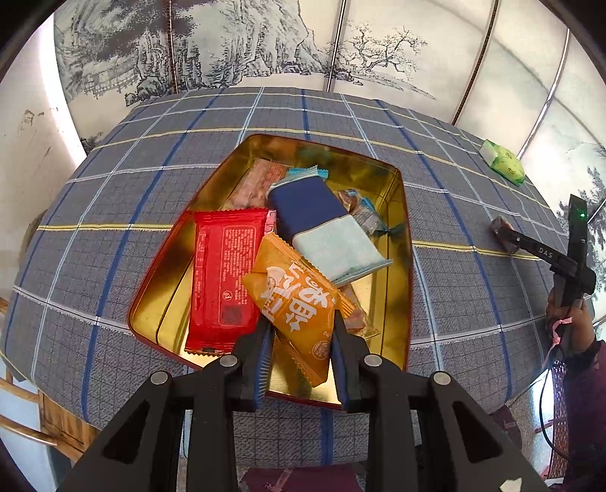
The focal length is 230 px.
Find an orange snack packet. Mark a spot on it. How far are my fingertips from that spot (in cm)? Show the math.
Where the fingertips would meet: at (301, 318), depth ≈ 13.1 cm
Orange snack packet: at (289, 291), depth ≈ 9.7 cm
Ahead = object depth − fingertip depth = 9.7 − 13.1 = -3.4 cm
Right of the fingertips ≈ -0.5 cm
Down from the fingertips ≈ -2.1 cm
Straight-line distance = √(ahead² + right² + down²) = √((-3.4)² + (-0.5)² + (-2.1)²) = 4.0 cm
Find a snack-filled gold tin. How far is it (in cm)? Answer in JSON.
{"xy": [158, 316], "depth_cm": 15.2}
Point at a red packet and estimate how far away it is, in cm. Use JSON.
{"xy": [224, 313], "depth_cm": 15.4}
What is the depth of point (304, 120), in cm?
37.5
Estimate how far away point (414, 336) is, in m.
0.181
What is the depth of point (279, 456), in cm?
12.0
